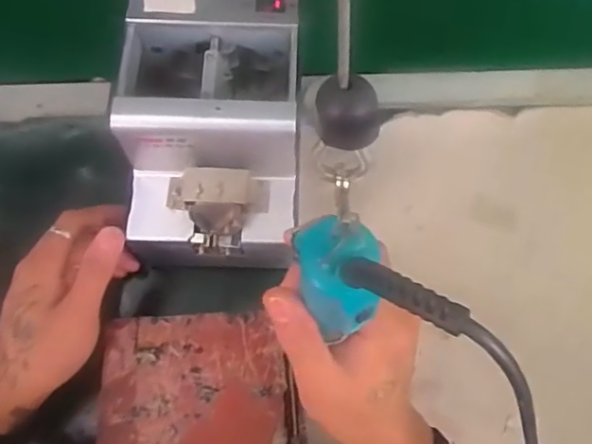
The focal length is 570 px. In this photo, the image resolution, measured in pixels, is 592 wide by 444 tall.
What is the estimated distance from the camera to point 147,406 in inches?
16.06

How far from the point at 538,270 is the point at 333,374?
0.813 feet

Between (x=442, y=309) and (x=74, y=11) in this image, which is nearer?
(x=442, y=309)

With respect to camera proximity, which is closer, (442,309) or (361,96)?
(361,96)

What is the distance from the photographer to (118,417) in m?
0.407

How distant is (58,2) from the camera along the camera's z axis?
2.667 feet

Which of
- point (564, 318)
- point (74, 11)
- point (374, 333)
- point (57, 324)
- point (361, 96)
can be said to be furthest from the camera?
point (74, 11)

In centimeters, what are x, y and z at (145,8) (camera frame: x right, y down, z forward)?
(-10.4, -14.8, 38.9)

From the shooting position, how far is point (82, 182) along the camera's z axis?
0.504m

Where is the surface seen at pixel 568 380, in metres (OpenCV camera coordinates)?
(0.212, 0.122, 0.444)

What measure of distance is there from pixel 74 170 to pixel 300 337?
11.87 inches

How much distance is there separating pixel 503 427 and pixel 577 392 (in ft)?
0.215

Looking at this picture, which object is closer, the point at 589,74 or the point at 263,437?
the point at 263,437

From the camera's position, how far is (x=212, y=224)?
16.03 inches

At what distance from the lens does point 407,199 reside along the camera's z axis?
504 mm

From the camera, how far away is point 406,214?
496 mm

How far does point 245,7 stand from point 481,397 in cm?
34.0

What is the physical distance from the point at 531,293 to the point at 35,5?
2.396ft

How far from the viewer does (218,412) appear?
1.344 ft

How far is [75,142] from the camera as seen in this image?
1.656 ft

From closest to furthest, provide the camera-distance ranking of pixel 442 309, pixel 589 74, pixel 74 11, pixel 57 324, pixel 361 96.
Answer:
pixel 361 96, pixel 442 309, pixel 57 324, pixel 589 74, pixel 74 11

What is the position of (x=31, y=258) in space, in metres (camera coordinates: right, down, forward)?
(-0.187, 0.025, 0.412)

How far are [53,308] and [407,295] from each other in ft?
0.936
